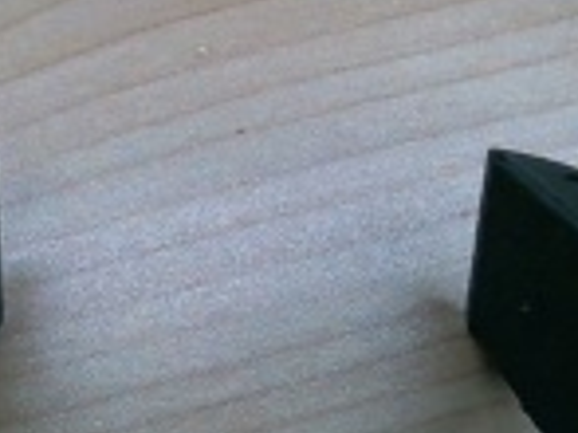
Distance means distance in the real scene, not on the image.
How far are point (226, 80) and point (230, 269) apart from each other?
30 millimetres

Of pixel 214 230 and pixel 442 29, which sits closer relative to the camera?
pixel 214 230

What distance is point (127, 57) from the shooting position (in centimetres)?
12.5

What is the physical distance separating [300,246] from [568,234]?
40mm

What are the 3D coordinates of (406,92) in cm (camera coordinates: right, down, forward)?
(1.7, -1.8, 12.9)

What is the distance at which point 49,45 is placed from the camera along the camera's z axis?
0.406ft

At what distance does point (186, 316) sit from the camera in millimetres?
108

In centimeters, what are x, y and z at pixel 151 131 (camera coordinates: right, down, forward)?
(-2.0, -1.2, 12.0)

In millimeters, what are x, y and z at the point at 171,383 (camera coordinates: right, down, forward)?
(-15, 20, 104)

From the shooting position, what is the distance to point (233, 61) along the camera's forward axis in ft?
0.416

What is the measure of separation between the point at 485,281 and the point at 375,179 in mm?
29

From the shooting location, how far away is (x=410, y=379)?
0.358 feet

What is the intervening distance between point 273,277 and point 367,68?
3.7 centimetres

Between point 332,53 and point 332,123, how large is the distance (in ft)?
0.042

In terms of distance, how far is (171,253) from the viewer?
0.112m

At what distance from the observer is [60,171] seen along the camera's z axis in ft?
0.377

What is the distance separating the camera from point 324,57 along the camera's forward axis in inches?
5.10

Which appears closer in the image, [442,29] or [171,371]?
[171,371]

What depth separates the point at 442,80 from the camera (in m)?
0.130
